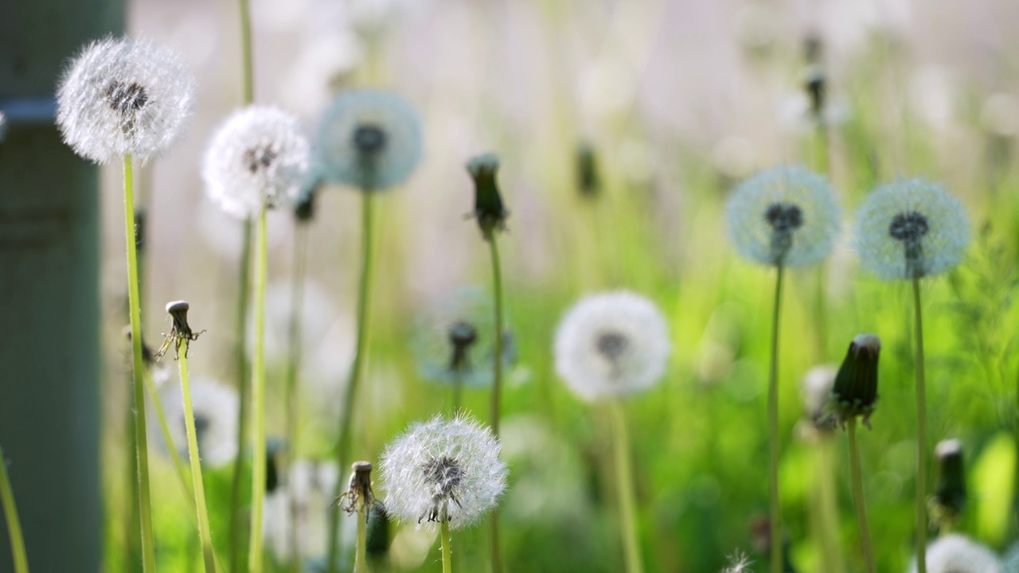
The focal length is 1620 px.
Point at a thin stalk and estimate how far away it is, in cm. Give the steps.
Location: (257, 406)
Edge pixels: (254, 571), (263, 207)
Span in pixels = sqrt((263 - 254)^2 + (571 - 207)^2) = 364 px
Physical span: about 12.6 cm
Depth = focal length * physical span / span in pixels = 1620 * 12.6 / 364 = 56.1 cm
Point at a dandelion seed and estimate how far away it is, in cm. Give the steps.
Location: (124, 100)
Edge pixels: (57, 119), (193, 79)
Span in pixels = sqrt((193 - 57)^2 + (119 - 79)^2) = 142 px
Physical span: about 4.5 cm
Depth = focal length * physical span / span in pixels = 1620 * 4.5 / 142 = 51.3 cm
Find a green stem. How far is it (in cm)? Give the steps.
Location: (197, 468)
Edge pixels: (181, 354), (211, 572)
Span in pixels = sqrt((211 - 181)^2 + (572 - 354)^2) = 220 px
Physical span: about 7.1 cm
Depth = focal length * physical span / span in pixels = 1620 * 7.1 / 220 = 52.3 cm
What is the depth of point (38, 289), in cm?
63.3
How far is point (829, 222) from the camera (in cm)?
62.3
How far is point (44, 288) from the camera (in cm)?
63.6
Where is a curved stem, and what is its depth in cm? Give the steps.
Location: (138, 381)
Edge pixels: (126, 155), (148, 571)
Span in pixels = sqrt((148 - 126)^2 + (571 - 155)^2) = 417 px
Physical span: about 13.0 cm
Depth = focal length * physical span / span in pixels = 1620 * 13.0 / 417 = 50.5 cm
